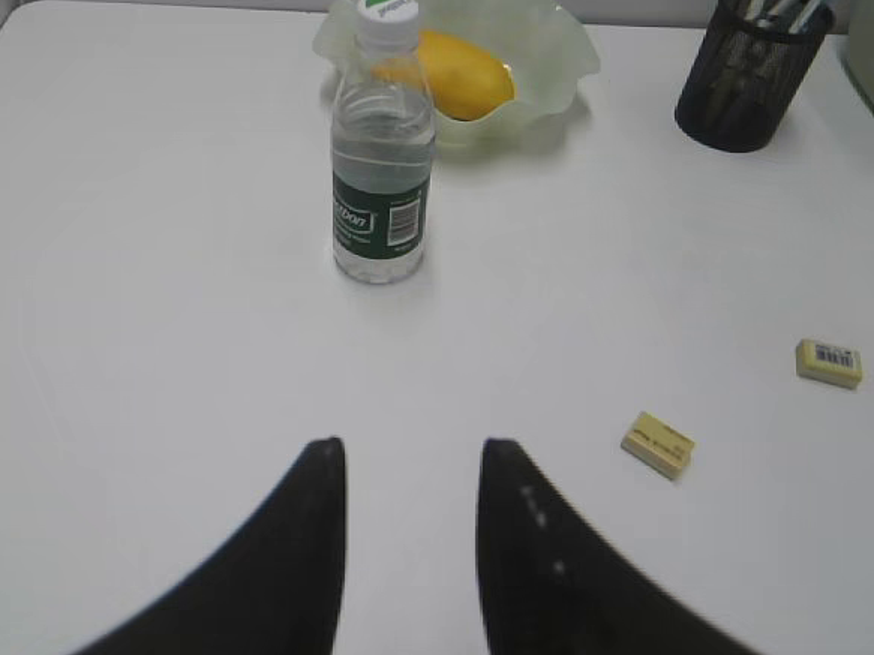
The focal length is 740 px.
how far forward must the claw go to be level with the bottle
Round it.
Around 30 centimetres to go.
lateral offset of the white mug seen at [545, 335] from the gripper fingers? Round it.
I can't answer that: there isn't a white mug in the photo.
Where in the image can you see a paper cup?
This image doesn't seem to have a paper cup in it.
